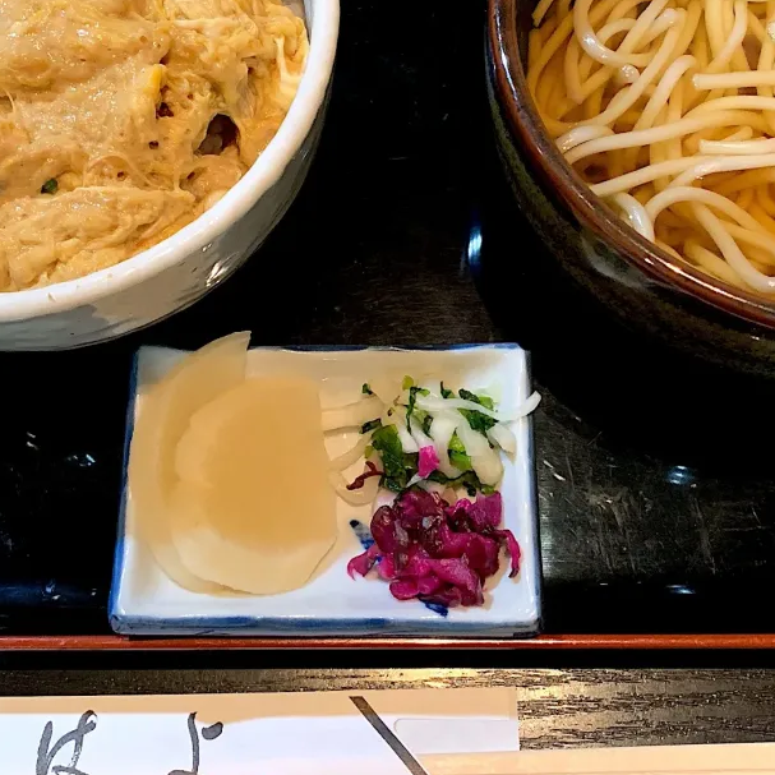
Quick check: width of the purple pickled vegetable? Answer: 4 centimetres
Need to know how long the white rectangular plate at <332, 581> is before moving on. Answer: 10 centimetres
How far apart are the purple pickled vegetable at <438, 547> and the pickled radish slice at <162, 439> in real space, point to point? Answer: 7 centimetres
